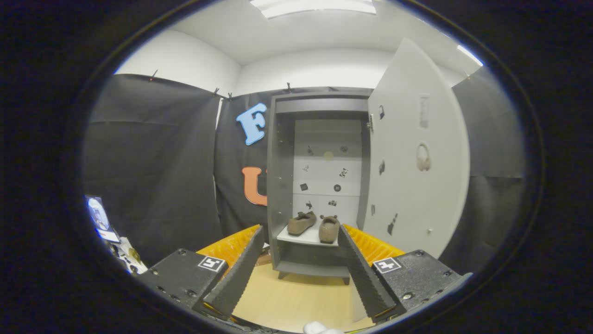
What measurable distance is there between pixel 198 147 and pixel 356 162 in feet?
3.894

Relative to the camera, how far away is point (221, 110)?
121.9 cm

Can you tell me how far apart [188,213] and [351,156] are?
1221 millimetres

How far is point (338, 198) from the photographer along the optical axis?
77.2 cm

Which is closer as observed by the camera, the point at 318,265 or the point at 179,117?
the point at 318,265

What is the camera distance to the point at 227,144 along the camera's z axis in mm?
1170

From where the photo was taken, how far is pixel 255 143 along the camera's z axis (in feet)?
3.745

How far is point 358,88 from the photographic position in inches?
38.81

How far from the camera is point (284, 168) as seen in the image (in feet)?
2.257

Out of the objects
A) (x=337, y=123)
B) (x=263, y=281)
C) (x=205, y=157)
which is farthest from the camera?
(x=205, y=157)

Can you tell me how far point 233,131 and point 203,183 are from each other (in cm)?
57.3

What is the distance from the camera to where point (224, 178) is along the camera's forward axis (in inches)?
44.90

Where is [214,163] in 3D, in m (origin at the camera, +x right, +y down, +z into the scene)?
(-0.750, -0.100, 1.173)

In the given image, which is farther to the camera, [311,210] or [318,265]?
[311,210]

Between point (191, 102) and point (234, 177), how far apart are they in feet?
2.857

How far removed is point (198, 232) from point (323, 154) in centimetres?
116.3

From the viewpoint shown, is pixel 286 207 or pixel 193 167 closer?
pixel 286 207

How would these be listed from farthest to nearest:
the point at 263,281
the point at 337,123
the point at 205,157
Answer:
the point at 205,157
the point at 337,123
the point at 263,281

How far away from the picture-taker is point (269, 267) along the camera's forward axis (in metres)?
0.681

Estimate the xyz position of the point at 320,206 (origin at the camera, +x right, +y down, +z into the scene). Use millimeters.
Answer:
(107, 203, 792)

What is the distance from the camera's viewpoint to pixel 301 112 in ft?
1.875

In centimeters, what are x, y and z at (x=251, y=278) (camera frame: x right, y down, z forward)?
(-25.1, 61.3, 55.8)

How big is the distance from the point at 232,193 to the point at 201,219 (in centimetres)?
38.0
